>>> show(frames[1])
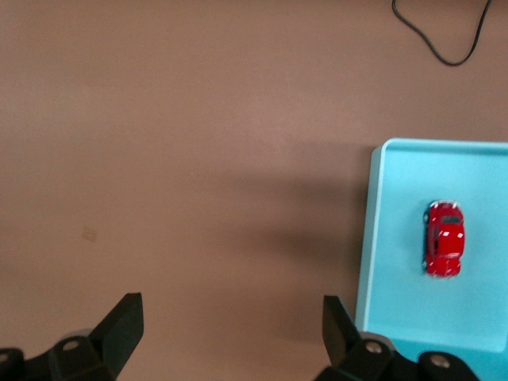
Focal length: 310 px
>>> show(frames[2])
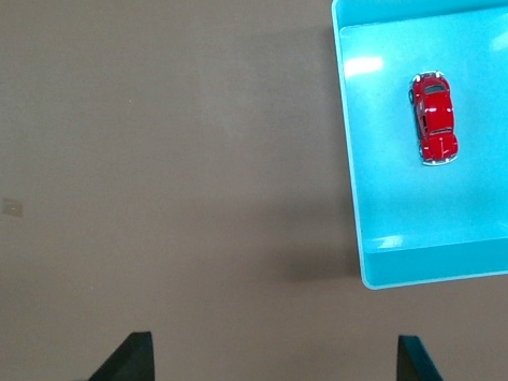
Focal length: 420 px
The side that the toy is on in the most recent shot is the right.
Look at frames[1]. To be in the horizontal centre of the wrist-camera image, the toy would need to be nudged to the left.
